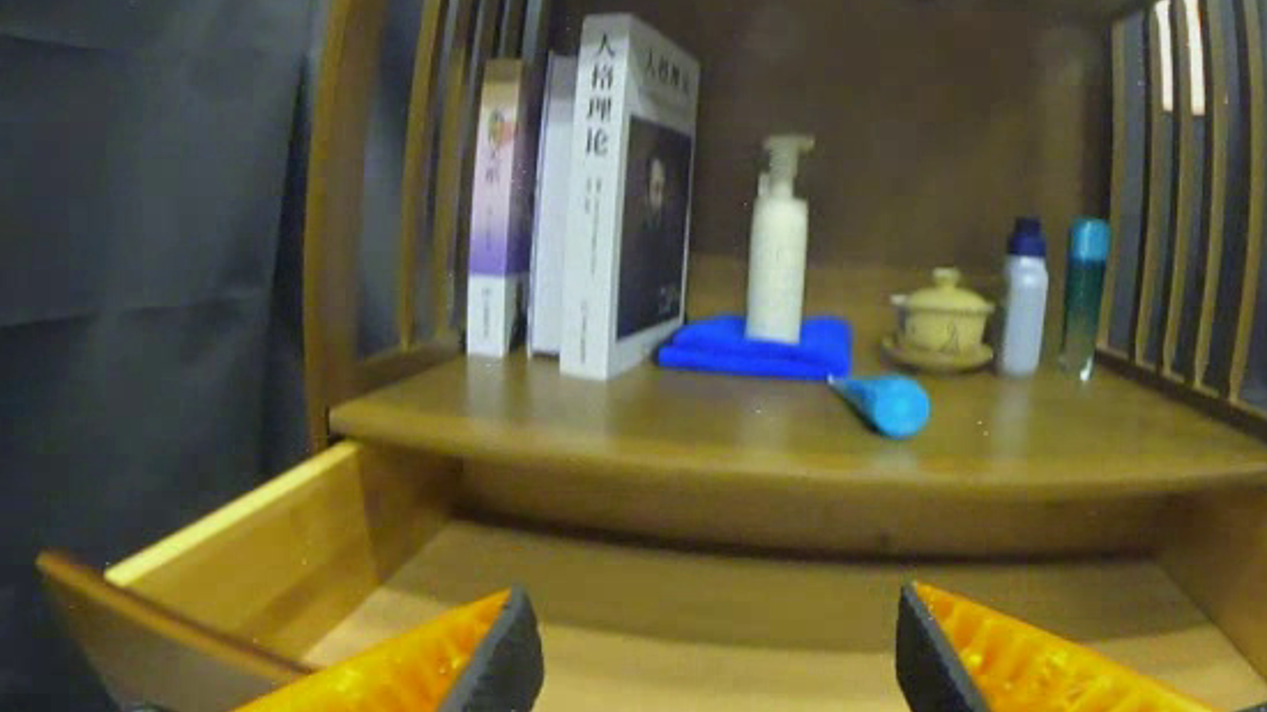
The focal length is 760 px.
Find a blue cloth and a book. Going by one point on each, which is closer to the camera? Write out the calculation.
Blue cloth: pixel (710, 346), depth: about 53.7 cm
Book: pixel (639, 74), depth: about 48.3 cm
Comparison: 48.3 < 53.7
Closer to the camera: book
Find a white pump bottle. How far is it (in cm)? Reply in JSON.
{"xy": [782, 213], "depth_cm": 56.7}
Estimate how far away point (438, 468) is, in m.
0.429
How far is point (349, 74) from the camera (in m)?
0.331
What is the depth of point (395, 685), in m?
0.101
